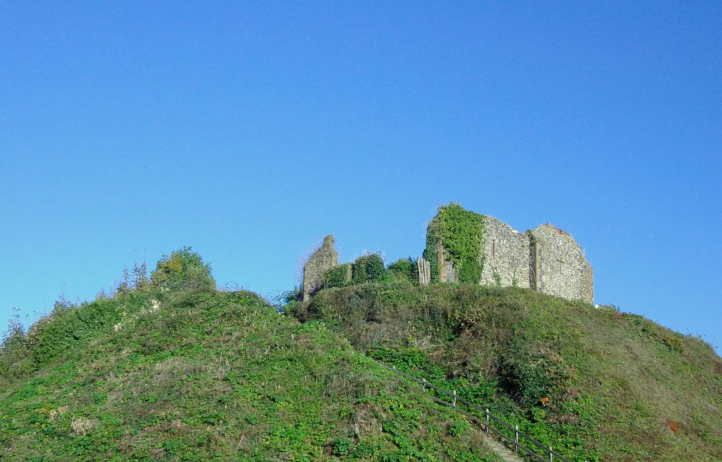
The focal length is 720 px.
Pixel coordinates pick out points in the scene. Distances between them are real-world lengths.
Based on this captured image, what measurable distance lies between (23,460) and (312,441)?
7469mm

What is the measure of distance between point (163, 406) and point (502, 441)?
372 inches

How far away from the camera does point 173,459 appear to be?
59.1ft

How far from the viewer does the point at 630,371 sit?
23.9 meters

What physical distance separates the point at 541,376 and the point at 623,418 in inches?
100

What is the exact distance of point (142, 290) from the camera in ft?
112

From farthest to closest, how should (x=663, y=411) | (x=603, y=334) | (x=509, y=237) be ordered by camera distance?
(x=509, y=237)
(x=603, y=334)
(x=663, y=411)

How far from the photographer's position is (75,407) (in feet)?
69.1

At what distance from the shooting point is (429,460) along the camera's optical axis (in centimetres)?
1764

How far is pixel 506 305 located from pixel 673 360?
685cm

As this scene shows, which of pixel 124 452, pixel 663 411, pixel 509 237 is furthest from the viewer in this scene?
pixel 509 237

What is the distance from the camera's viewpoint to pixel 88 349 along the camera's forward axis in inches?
1027

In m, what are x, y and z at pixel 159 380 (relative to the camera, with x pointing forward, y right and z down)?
(21.88, -6.09, 4.51)

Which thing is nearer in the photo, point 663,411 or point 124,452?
point 124,452

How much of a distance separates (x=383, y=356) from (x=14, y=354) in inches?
599

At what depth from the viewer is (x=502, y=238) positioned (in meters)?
33.9

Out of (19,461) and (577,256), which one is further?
(577,256)

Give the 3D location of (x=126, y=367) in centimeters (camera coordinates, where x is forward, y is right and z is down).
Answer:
(2377, -770, 449)

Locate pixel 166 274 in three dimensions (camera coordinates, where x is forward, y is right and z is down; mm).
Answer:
(36938, -9920, 2242)

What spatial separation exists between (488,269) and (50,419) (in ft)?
64.9

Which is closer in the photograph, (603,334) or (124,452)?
(124,452)

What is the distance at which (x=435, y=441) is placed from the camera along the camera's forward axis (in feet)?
61.0

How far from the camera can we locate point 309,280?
35344 mm
